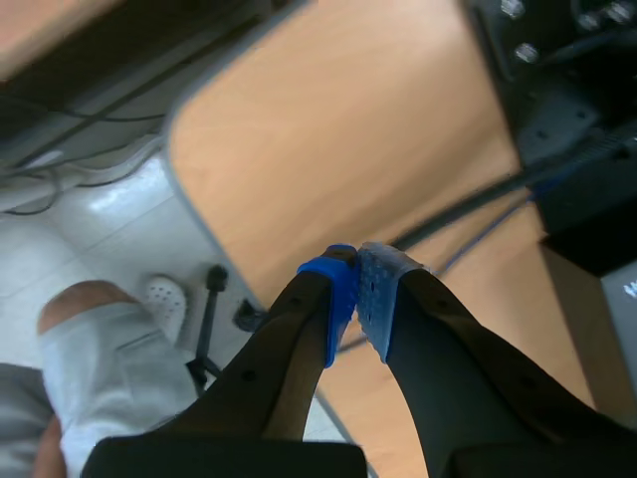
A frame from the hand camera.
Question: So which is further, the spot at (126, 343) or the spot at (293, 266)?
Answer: The spot at (126, 343)

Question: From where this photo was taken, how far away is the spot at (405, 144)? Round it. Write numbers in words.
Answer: Twenty-nine centimetres

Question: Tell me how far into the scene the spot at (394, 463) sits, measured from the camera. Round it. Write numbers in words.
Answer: Forty centimetres

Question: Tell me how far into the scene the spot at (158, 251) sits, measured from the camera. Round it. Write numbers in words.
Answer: One hundred ten centimetres

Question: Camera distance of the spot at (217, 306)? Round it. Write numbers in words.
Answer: One hundred thirteen centimetres

